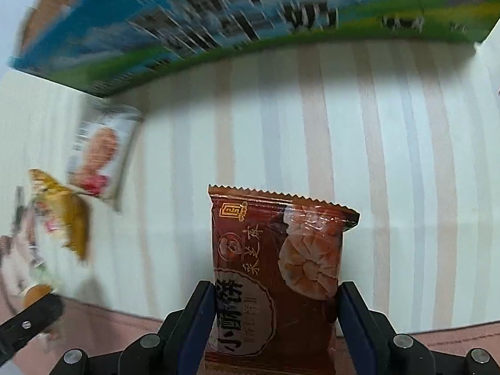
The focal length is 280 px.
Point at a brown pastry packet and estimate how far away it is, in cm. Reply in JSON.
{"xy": [277, 284], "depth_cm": 10.6}
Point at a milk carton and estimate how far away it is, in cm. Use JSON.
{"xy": [232, 17], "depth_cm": 12.4}
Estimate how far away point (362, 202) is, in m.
0.159
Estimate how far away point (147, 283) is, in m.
0.202
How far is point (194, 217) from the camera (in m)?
0.187
